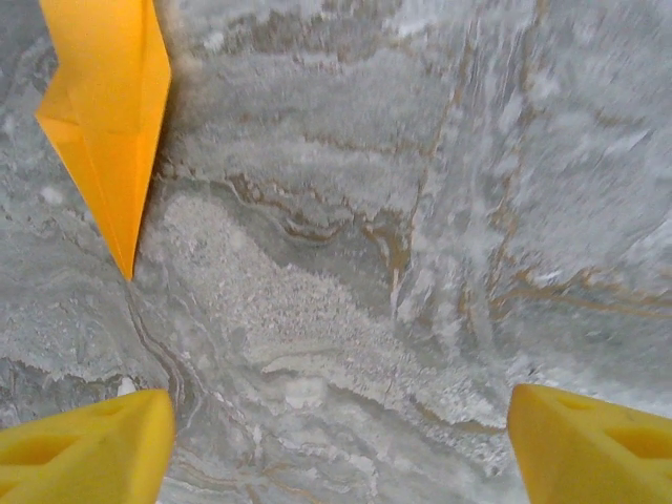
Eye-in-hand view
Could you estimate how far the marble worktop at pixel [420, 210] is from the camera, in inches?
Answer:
Around 7.5 in.
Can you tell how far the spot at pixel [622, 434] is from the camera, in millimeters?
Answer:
Around 70 mm.
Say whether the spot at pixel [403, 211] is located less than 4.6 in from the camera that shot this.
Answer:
no
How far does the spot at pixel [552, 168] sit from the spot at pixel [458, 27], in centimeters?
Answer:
Estimated: 8.2 cm.
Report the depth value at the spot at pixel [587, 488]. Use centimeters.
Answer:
Looks like 6.6 cm.
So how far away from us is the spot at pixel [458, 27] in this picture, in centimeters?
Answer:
Depth: 19.2 cm.
